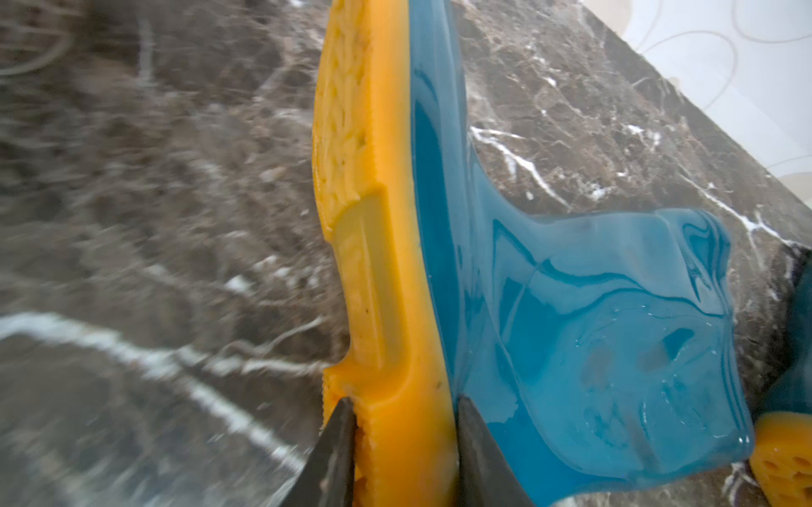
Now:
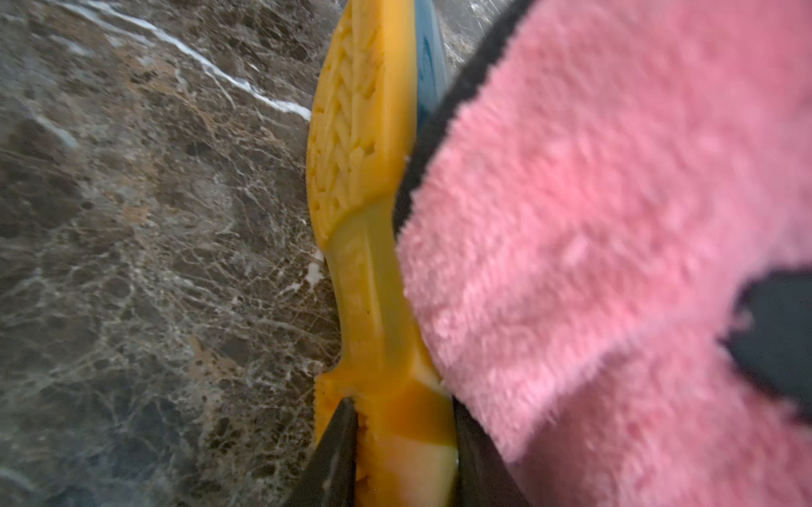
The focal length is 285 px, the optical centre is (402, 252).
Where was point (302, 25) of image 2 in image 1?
[63, 146]
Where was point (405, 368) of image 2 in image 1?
moved
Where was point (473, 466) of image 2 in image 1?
on the gripper
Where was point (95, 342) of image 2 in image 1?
out of view
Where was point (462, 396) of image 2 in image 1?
moved
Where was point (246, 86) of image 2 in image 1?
out of view
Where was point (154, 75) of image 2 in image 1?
out of view
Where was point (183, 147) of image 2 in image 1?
out of view
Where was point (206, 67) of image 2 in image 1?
out of view
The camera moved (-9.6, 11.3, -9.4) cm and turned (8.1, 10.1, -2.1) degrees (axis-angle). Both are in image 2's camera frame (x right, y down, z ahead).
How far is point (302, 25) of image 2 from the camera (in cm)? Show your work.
Match in image 1: (63, 146)
Lens distortion: small, but non-square pixels can throw off triangulation
Depth by eye ≈ 19.4 cm
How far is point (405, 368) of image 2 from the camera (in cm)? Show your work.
Match in image 1: it moved, so can't triangulate
Depth by eye ≈ 7.9 cm
